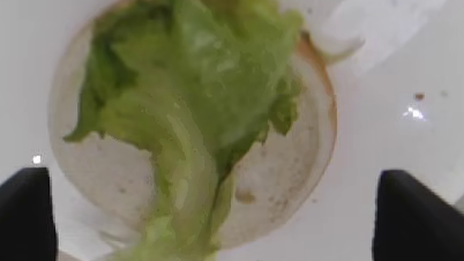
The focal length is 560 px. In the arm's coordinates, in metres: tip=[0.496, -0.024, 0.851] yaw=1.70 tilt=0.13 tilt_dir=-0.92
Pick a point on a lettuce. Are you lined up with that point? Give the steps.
Lettuce: pixel (191, 81)
Spot straight below the gripper: (228, 124)
Offset right in the picture: about -0.009 m
Offset up in the picture: about 0.012 m
Picture right, in the arm's axes = (cos(yaw), sin(yaw)) = (cos(1.70), sin(1.70)) = (-0.129, 0.992)
Picture up, in the arm's axes = (-sin(yaw), cos(yaw)) = (-0.992, -0.129)
Move = offset right * picture right + offset up * picture up = -0.009 * (-0.129, 0.992) + 0.012 * (-0.992, -0.129) = (-0.011, -0.010) m
New position = tip + move = (0.496, -0.024) + (-0.011, -0.010) = (0.485, -0.034) m
Distance to move = sqrt((-0.011)^2 + (-0.010)^2) = 0.015 m
Lined up (within 0.02 m)? 0.015 < 0.02, so yes
